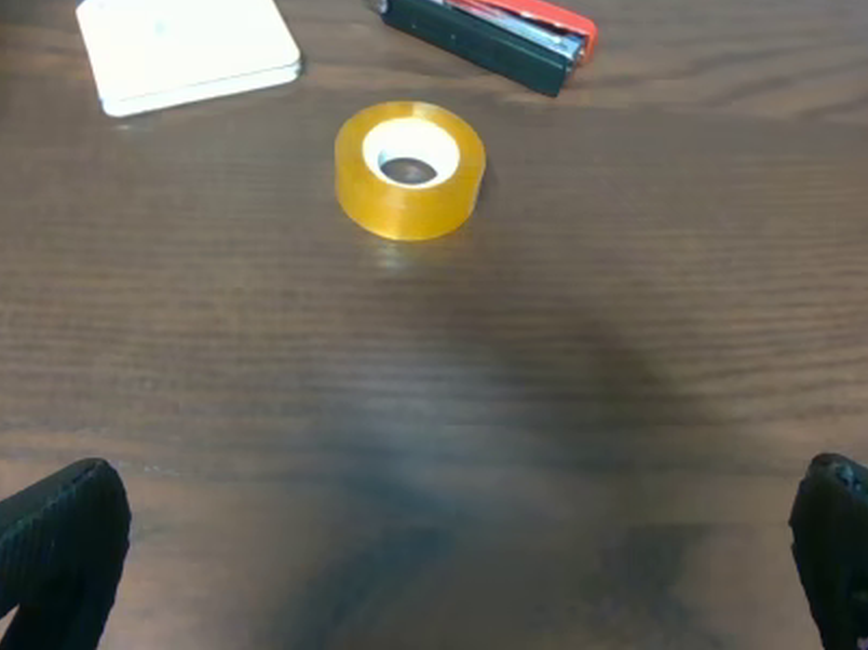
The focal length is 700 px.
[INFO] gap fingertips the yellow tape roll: 19 cm.
